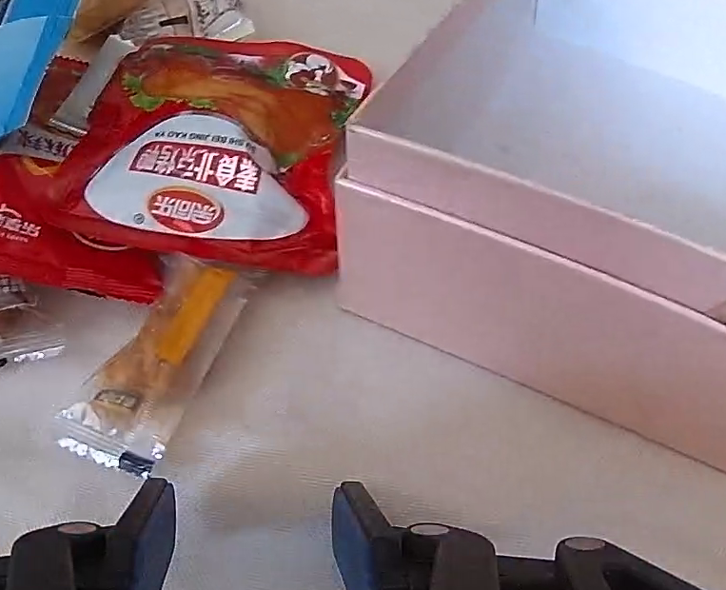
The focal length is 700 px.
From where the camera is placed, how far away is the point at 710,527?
0.165 m

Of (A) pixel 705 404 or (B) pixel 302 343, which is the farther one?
(B) pixel 302 343

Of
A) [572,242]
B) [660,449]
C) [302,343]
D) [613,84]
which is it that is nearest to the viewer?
[572,242]

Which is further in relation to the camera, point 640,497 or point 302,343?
point 302,343

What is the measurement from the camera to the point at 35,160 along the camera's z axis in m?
0.215

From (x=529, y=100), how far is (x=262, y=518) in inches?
7.93

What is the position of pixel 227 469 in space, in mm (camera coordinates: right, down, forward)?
(-34, 45, 177)

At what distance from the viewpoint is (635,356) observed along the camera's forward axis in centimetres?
16.4

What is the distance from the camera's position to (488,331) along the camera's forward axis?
18.6 cm

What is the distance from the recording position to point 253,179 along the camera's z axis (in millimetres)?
223

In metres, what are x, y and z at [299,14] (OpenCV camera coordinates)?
(-0.028, -0.138, 0.330)

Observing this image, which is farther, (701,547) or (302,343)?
(302,343)

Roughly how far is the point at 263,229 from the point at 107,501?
9.5cm

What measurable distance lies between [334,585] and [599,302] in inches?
3.55

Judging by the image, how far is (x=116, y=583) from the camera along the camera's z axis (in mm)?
84

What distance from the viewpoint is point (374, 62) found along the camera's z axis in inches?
11.85

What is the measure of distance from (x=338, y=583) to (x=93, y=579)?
0.278ft

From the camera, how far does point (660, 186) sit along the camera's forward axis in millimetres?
251

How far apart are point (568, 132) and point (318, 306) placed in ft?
0.427

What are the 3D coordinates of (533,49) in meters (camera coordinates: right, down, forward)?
(0.081, -0.112, 0.308)

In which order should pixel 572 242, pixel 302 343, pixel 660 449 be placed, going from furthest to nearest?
pixel 302 343
pixel 660 449
pixel 572 242

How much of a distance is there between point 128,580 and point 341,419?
10.5 centimetres

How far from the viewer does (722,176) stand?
0.257 meters
